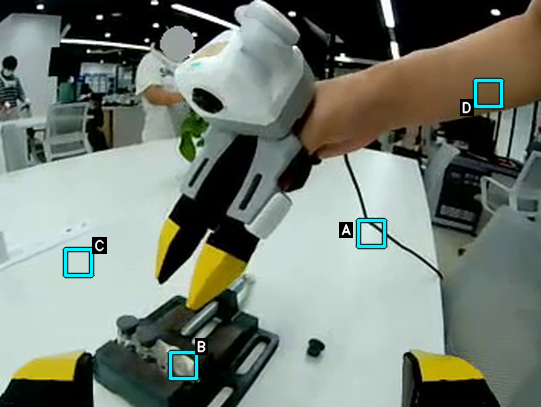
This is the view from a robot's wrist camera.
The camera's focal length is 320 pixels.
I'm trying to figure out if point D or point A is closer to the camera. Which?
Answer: The closer one is point D.
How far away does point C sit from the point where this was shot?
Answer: I'd estimate 0.408 metres.
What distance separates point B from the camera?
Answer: It's 0.220 metres away.
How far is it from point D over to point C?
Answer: I'd say 0.523 metres.
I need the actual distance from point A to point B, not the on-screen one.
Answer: Estimated: 0.517 metres.
